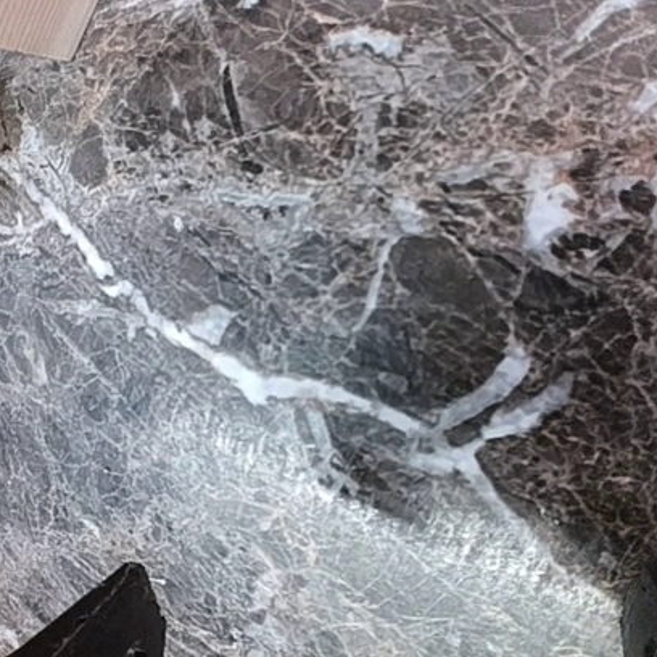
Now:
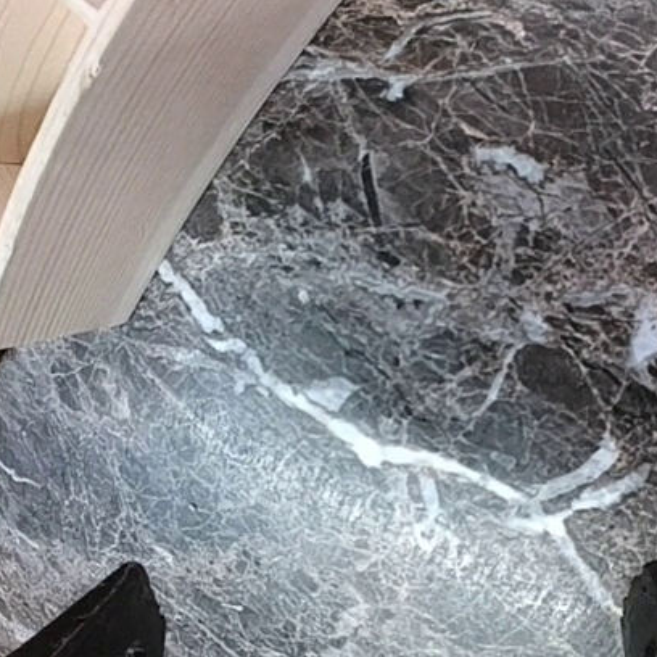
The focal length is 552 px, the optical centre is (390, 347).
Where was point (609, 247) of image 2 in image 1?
[483, 110]
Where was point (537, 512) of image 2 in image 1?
[441, 445]
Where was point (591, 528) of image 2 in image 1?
[511, 463]
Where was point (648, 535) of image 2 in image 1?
[584, 468]
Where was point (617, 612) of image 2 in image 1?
[560, 572]
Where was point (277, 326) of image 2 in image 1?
[158, 260]
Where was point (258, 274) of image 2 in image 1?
[138, 209]
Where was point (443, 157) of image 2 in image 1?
[298, 51]
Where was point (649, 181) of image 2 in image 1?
[522, 30]
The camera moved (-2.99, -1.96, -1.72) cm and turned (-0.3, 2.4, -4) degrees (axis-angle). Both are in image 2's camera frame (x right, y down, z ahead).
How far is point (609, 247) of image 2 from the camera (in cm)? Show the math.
In image 1: (483, 110)
Lens distortion: too large to triangulate
Estimated depth ≈ 10.6 cm
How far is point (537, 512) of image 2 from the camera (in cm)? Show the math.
In image 1: (441, 445)
Lens distortion: too large to triangulate
Estimated depth ≈ 12.1 cm
